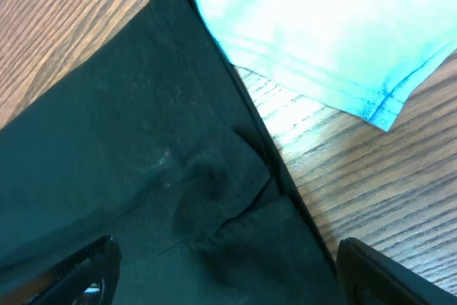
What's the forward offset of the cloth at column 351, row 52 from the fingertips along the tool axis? About 2.6 inches, forward only.
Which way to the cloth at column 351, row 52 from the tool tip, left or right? That's right.
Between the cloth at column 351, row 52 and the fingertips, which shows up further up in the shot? In the shot, the cloth at column 351, row 52 appears further up.
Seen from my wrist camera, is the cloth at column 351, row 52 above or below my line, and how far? Moving 2.4 inches up aligns it.
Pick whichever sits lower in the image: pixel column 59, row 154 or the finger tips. In the image, the finger tips appear lower than pixel column 59, row 154.
